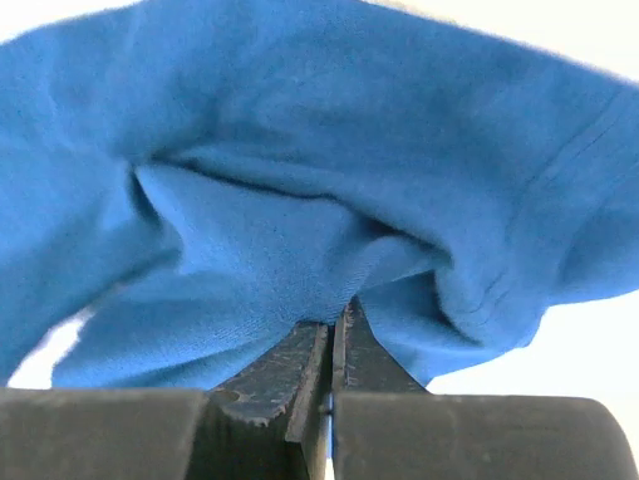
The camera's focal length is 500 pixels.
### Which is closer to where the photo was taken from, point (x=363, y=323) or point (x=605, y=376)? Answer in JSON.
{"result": "point (x=363, y=323)"}

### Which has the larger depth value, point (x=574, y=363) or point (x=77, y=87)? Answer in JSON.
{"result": "point (x=574, y=363)"}

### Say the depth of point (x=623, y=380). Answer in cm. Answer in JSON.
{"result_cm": 25.8}

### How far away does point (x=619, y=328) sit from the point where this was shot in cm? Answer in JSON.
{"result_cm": 23.9}

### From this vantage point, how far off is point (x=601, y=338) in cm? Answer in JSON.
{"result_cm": 24.3}

